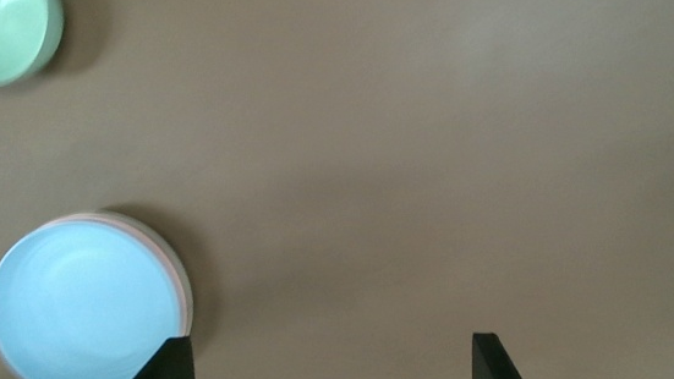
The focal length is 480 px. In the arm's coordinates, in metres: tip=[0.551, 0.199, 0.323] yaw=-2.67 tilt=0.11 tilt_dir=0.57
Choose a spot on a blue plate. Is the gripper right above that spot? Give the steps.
Blue plate: pixel (87, 308)
Where the gripper would land: (385, 188)
Gap right in the image ≈ -0.313 m
Gap up in the image ≈ -0.123 m
Image right, in the arm's axes = (cos(yaw), sin(yaw)) = (cos(-2.67), sin(-2.67)) = (-0.891, -0.454)
Image up, in the arm's axes = (-sin(yaw), cos(yaw)) = (0.454, -0.891)
Move = gap right * image right + gap up * image up = -0.313 * (-0.891, -0.454) + (-0.123) * (0.454, -0.891) = (0.223, 0.252) m
New position = tip + move = (0.551, 0.199) + (0.223, 0.252) = (0.774, 0.451) m
Distance to move = sqrt(0.223^2 + 0.252^2) = 0.337 m
Lined up (within 0.02 m)? 0.337 >= 0.02, so no
